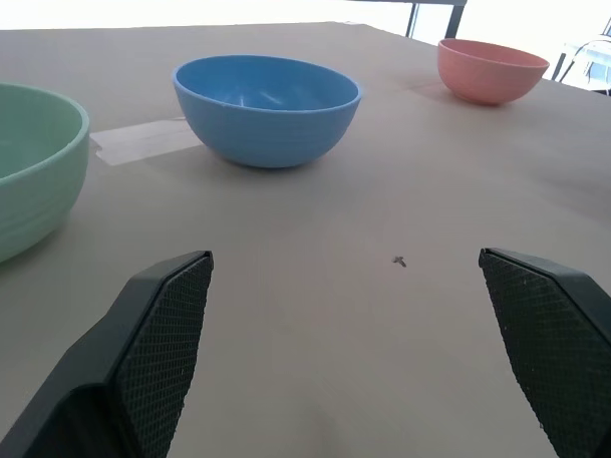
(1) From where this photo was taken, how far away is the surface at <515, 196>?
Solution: The surface at <515, 196> sits about 11.9 inches away.
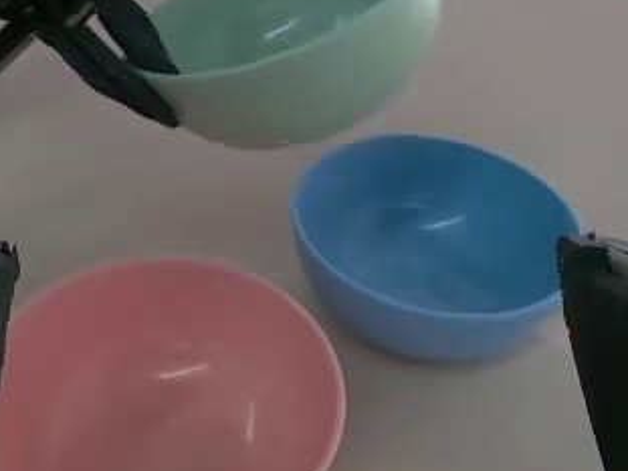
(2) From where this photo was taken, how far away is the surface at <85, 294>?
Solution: The surface at <85, 294> sits about 12.1 inches away.
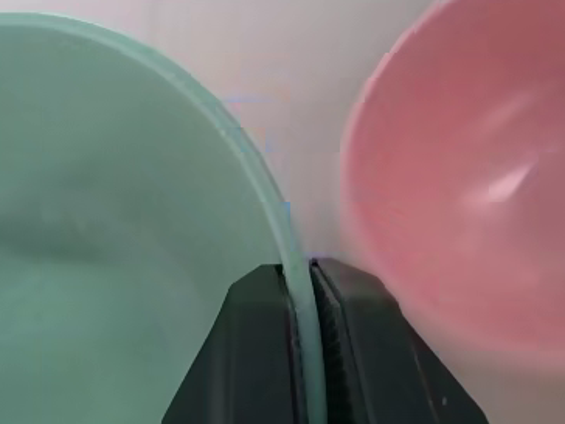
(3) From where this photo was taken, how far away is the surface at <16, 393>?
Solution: The surface at <16, 393> sits about 5.1 inches away.
